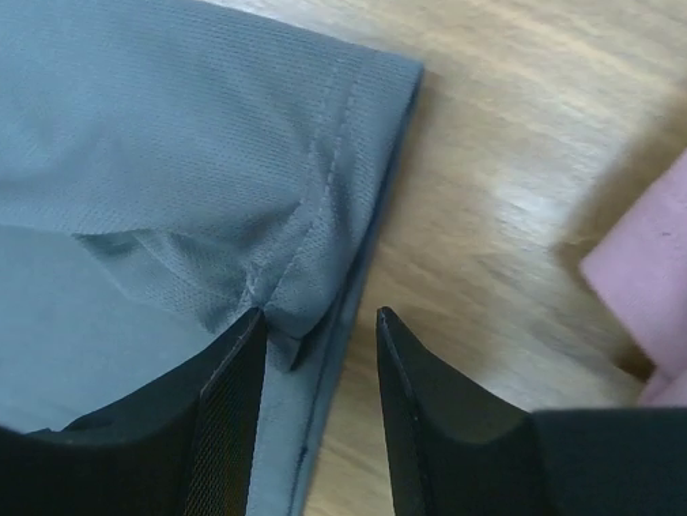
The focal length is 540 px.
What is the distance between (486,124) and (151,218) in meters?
0.095

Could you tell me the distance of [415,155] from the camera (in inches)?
5.78

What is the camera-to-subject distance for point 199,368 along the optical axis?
0.330 ft

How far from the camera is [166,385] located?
3.63 inches

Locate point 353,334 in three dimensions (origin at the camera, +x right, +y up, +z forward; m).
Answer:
(0.003, -0.023, 0.161)

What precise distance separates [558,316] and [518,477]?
4.63 inches

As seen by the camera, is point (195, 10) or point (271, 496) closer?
point (195, 10)

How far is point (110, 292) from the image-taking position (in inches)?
6.73

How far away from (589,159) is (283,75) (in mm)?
83

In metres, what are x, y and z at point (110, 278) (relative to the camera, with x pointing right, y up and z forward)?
(-0.072, -0.006, 0.165)

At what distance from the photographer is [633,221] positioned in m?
0.121

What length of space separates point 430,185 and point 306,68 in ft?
0.150

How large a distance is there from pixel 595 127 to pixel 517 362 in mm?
68

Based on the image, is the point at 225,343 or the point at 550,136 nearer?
the point at 225,343

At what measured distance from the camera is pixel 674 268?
111 millimetres

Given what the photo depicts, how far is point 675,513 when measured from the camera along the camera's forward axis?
0.099 ft

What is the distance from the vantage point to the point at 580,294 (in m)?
0.147

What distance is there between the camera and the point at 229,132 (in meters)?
0.143

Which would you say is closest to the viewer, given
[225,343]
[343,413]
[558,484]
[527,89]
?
[558,484]

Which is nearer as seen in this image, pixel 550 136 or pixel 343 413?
pixel 550 136

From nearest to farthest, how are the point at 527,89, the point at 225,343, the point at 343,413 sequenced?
the point at 225,343 < the point at 527,89 < the point at 343,413

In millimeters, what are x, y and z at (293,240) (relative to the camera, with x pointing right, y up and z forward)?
(-14, 5, 147)
